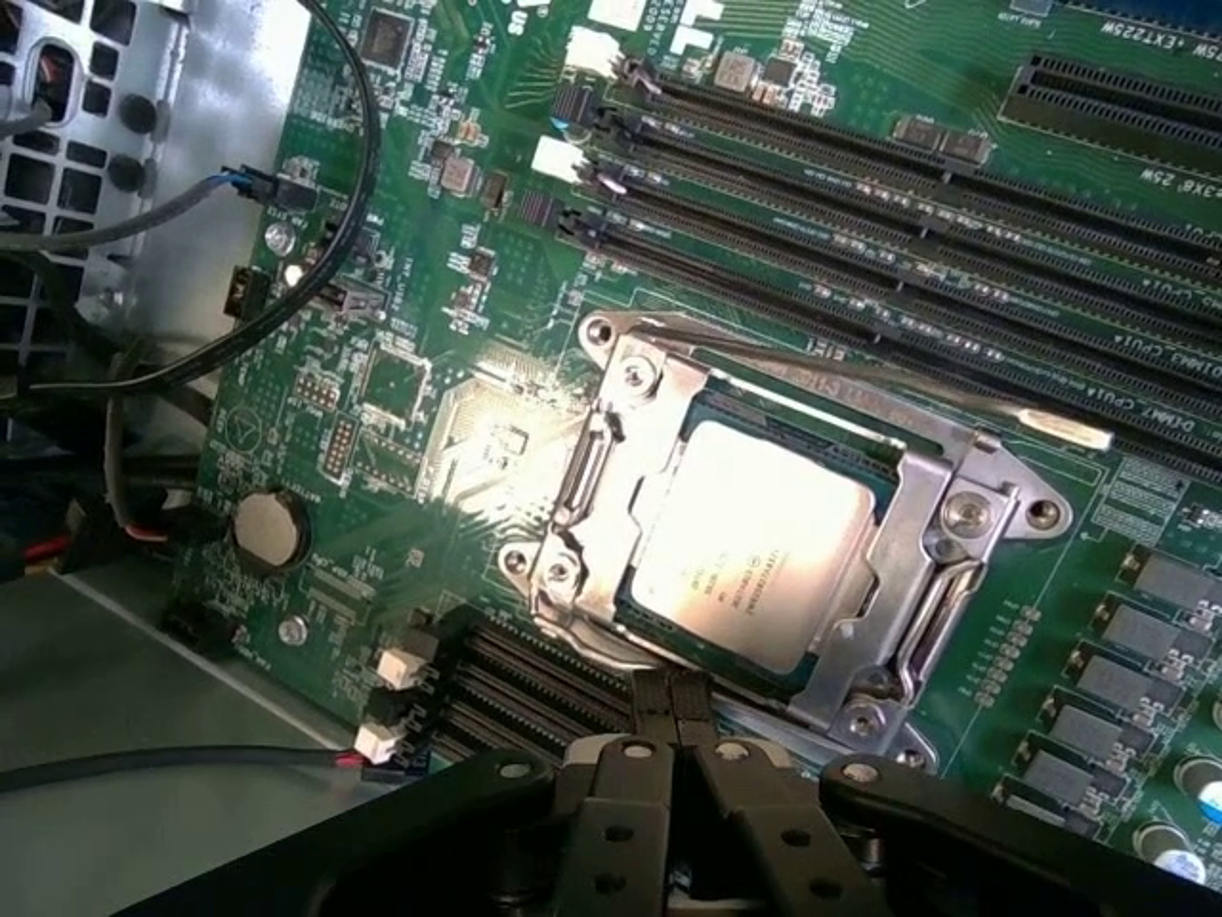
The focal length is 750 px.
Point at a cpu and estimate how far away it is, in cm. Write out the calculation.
Position in the image: (745, 541)
Endpoints: (703, 639), (795, 455)
Apparent size = √((795 - 703)² + (639 - 455)²) = 206 px
Physical size ≈ 4.2 cm
Distance from the camera = focal length · physical size / apparent size = 750 · 4.2 / 206 = 15.3 cm
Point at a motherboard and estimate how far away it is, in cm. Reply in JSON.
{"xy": [411, 287], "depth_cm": 17.6}
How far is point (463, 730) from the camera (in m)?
0.180
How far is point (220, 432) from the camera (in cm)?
20.0
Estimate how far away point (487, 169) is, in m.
0.166
